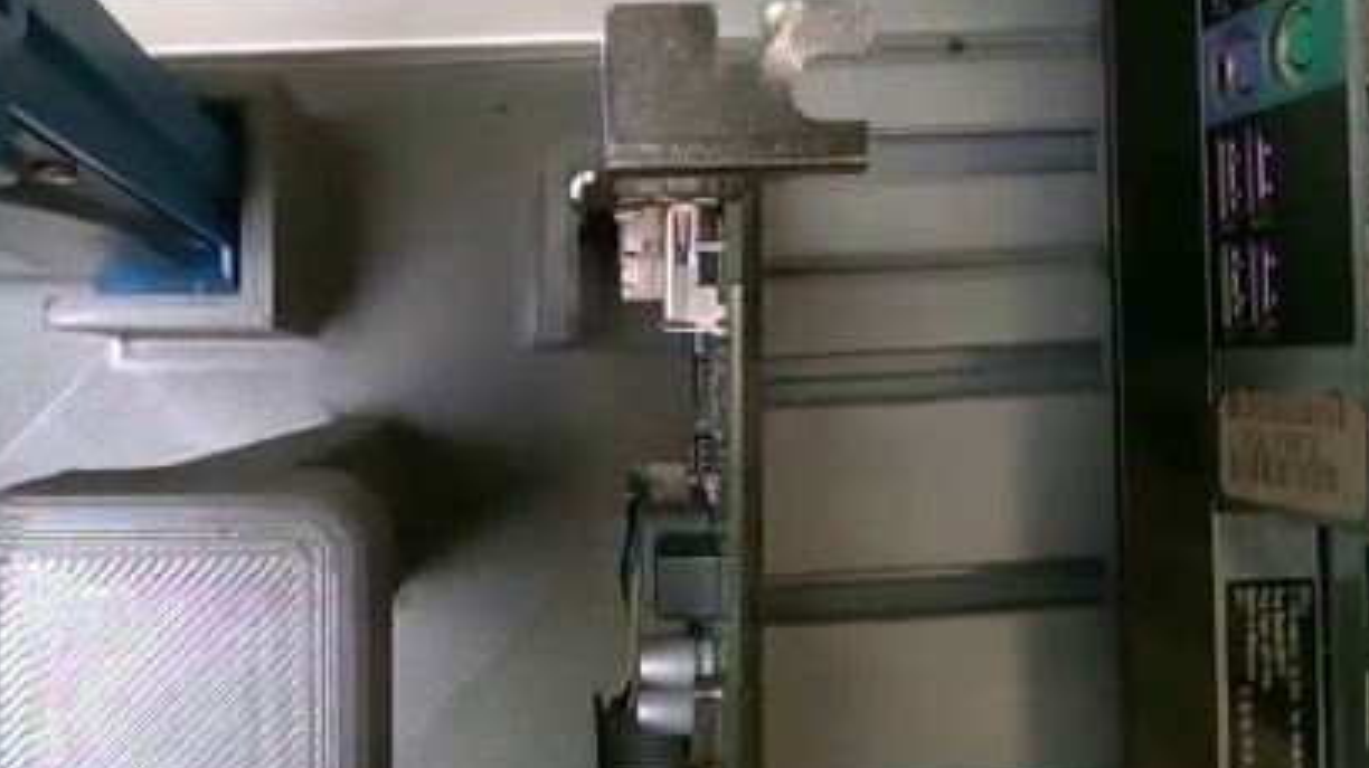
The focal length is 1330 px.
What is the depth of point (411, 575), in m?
0.229
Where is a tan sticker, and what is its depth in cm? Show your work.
Position in the image: (1293, 451)
Endpoints: (1295, 394), (1295, 511)
Apparent size = 511 - 394 = 117 px
Real size: about 1.8 cm
Distance = focal length * real size / apparent size = 1330 * 1.8 / 117 = 20.5 cm
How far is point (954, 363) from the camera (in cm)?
23.9
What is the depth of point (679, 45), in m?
0.113
